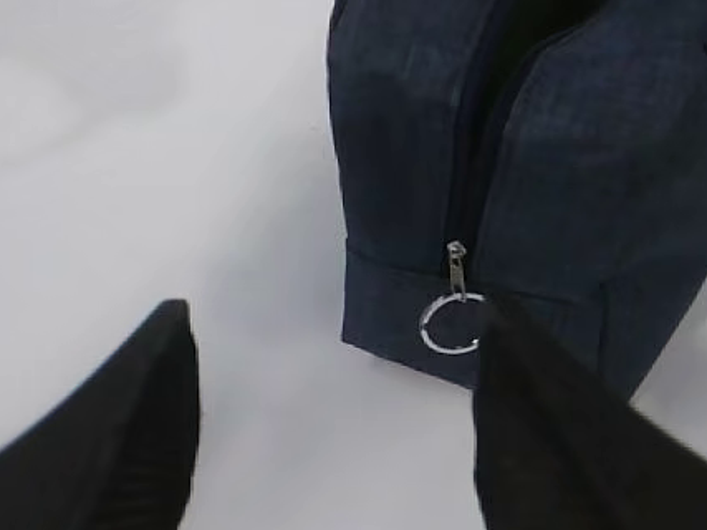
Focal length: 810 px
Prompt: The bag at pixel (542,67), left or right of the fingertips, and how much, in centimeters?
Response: Right 6.7 centimeters

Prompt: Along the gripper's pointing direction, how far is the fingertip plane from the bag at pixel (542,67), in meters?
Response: ~0.136 meters

